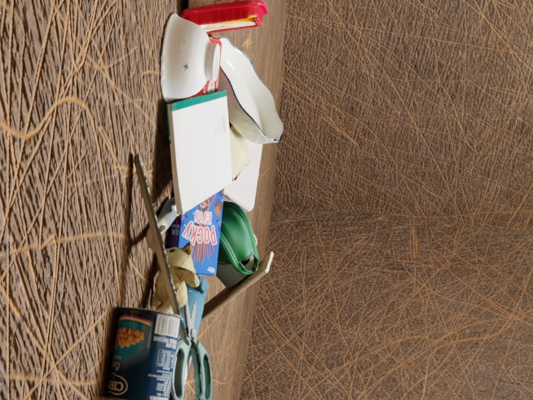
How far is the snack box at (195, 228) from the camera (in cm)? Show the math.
Opposite edges: (218, 191), (210, 275)
Real span ~ 13.2 cm
Span in pixels = sqrt((218 - 210)**2 + (275 - 191)**2) = 84 px
Focal length ~ 750 px
Depth = focal length * real span / span in pixels = 750 * 13.2 / 84 = 117.9 cm
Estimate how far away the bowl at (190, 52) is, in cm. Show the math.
Opposite edges: (174, 13), (174, 100)
Real span ~ 11.7 cm
Span in pixels = 100 - 13 = 87 px
Depth = focal length * real span / span in pixels = 750 * 11.7 / 87 = 100.9 cm
